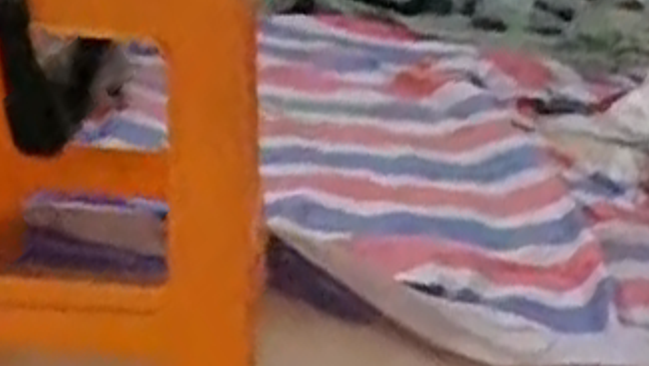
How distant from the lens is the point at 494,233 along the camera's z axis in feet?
5.459

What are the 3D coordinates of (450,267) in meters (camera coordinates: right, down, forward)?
(0.151, 0.101, 1.537)

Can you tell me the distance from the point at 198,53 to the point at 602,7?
160.6 centimetres

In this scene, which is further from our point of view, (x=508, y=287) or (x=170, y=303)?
(x=508, y=287)

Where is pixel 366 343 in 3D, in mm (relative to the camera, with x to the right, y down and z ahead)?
(49, 186, 1491)

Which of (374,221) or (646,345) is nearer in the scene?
(646,345)

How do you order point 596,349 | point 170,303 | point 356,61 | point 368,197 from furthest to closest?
point 356,61, point 368,197, point 596,349, point 170,303

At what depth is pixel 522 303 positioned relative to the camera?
4.886ft

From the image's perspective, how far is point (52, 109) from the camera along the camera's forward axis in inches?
46.10

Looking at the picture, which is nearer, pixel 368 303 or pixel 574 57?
pixel 368 303

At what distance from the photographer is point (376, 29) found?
246.4cm

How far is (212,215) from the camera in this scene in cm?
117.0

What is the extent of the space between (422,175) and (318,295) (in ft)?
1.063

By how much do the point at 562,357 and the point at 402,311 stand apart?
0.622 ft

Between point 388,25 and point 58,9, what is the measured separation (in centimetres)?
141.8

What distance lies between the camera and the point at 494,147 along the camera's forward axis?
1.837 m

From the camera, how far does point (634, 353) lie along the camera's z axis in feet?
4.914

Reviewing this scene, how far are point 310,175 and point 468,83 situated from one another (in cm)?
40.3

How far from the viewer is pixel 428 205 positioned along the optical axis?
174.2cm

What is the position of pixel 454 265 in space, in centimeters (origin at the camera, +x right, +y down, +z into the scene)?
(15.6, 9.9, 153.8)

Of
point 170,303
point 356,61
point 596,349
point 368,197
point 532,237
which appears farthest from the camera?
point 356,61

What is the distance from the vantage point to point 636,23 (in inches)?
96.11

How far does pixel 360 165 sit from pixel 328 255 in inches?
12.87
